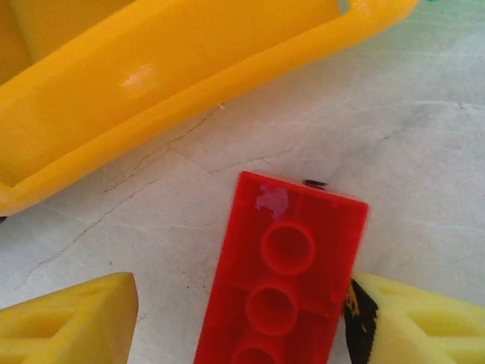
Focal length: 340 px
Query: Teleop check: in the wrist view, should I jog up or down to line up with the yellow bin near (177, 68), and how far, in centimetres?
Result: up by 6 centimeters
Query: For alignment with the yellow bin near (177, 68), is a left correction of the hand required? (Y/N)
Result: Y
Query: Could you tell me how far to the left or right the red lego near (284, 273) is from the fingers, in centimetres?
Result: right by 1 centimeter
